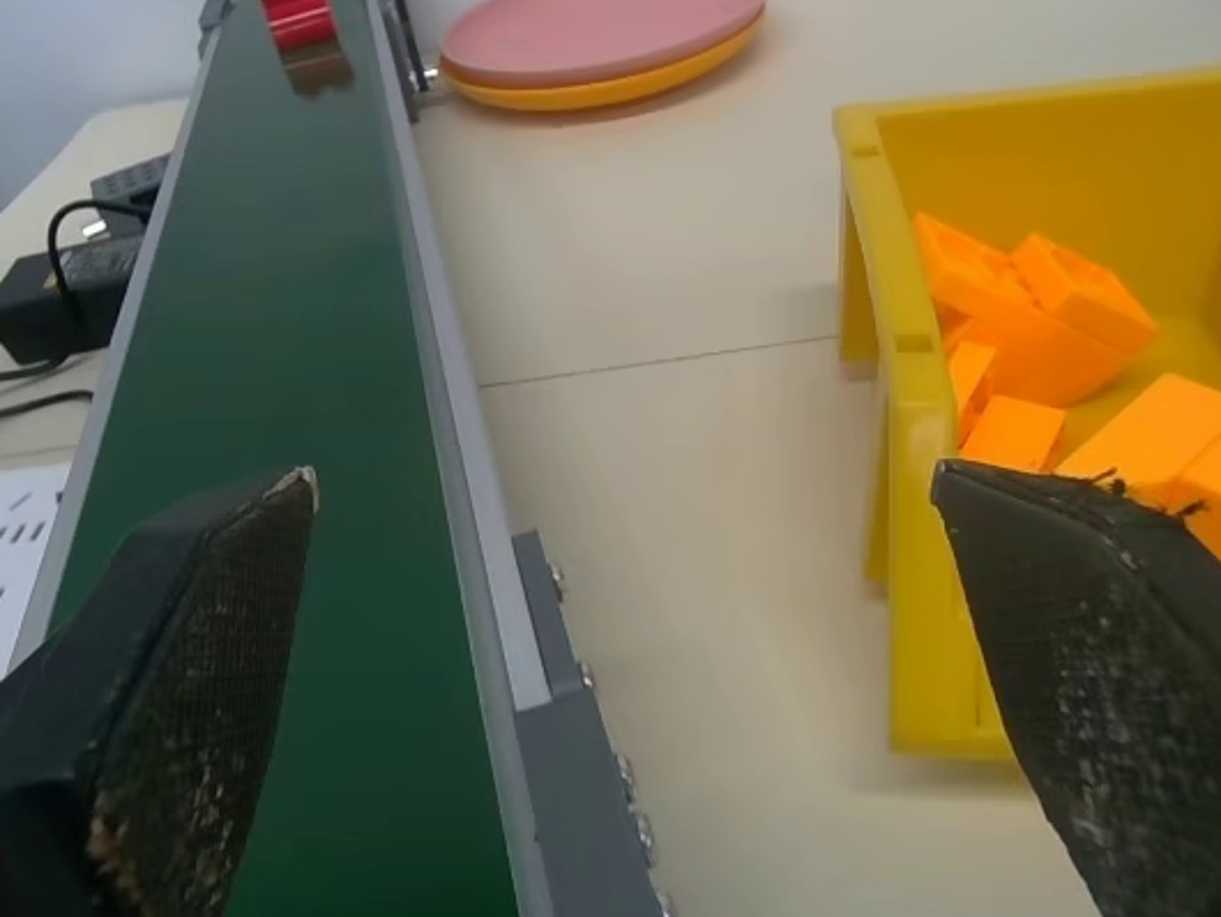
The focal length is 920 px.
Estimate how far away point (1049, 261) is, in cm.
26.6
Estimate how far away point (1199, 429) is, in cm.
22.6
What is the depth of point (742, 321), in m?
0.353
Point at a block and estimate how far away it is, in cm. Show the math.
Location: (1148, 443)
Edge pixels: (1120, 412), (1188, 467)
Size in the image = √((1188 − 1120)² + (467 − 412)²) = 87 px
Actual size ≈ 2.1 cm
Depth = focal length × actual size / size in the image = 920 × 2.1 / 87 = 22.2 cm
